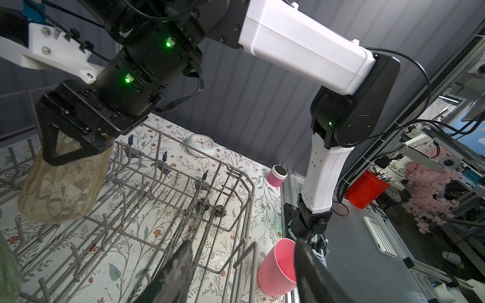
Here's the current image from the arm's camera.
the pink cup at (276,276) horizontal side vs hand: right
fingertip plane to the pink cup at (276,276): 13 cm
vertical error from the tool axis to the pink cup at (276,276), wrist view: down 26 cm
